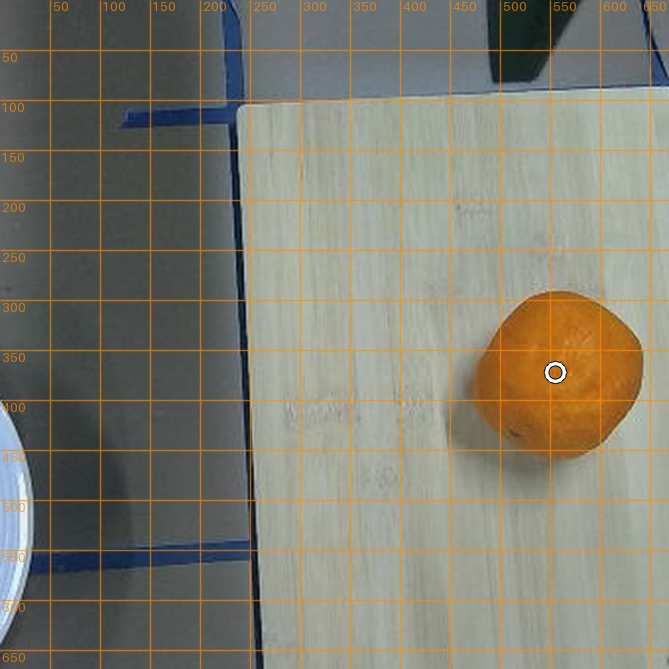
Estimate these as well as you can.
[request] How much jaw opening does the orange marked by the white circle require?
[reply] About 0.071 m.
